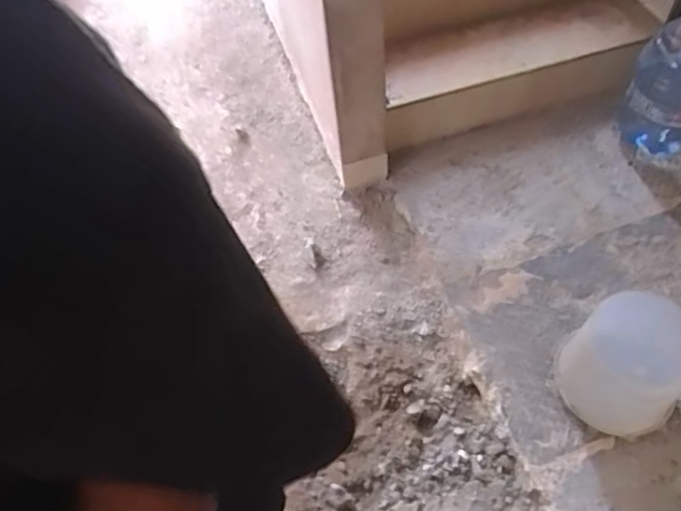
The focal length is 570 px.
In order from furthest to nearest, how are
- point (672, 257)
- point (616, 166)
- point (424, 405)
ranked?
point (616, 166), point (672, 257), point (424, 405)

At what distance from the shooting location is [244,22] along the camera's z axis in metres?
2.29

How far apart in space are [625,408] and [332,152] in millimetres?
1083

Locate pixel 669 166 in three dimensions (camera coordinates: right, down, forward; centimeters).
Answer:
(103.7, -28.2, 174.6)

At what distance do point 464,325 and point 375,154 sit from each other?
1.822 feet

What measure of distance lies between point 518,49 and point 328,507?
1.42 m

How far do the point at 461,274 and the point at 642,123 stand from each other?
0.79 meters

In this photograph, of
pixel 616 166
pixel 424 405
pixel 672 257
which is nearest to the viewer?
pixel 424 405

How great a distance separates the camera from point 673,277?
1.50m

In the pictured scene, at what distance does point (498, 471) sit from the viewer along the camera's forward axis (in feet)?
4.17

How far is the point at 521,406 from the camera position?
1334 mm

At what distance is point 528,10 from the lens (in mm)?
1919

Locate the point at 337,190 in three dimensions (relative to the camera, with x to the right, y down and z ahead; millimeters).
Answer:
(-8, -198, 1747)

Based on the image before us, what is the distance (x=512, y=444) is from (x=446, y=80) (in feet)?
3.41

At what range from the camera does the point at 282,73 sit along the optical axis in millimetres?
2101

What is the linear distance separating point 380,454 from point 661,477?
2.041 ft

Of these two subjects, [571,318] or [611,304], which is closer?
[611,304]

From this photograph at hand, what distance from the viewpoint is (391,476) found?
1299 mm

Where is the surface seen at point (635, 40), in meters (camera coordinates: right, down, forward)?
(1.000, -0.727, 1.882)

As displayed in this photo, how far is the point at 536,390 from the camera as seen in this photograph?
134.3cm

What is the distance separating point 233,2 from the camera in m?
2.34

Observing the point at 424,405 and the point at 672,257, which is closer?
the point at 424,405

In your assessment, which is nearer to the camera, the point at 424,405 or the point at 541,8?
the point at 424,405
